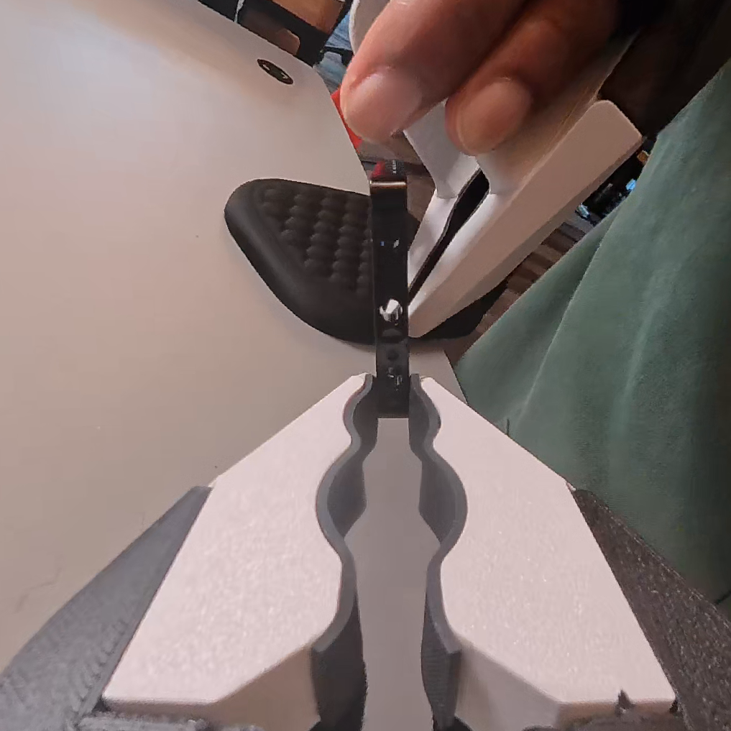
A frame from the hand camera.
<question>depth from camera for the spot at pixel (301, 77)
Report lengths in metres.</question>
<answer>Maybe 0.603 metres.</answer>
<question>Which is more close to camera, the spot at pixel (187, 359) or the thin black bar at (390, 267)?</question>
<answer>The thin black bar at (390, 267).</answer>
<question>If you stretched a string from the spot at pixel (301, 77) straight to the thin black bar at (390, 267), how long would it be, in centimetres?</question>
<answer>Best guess: 53.8 centimetres.</answer>
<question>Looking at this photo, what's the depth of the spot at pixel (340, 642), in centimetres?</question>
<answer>6.9 centimetres, roughly.</answer>
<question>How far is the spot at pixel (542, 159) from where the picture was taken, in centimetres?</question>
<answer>Approximately 12.4 centimetres.</answer>
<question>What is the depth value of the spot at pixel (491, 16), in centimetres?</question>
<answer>About 11.1 centimetres from the camera.</answer>
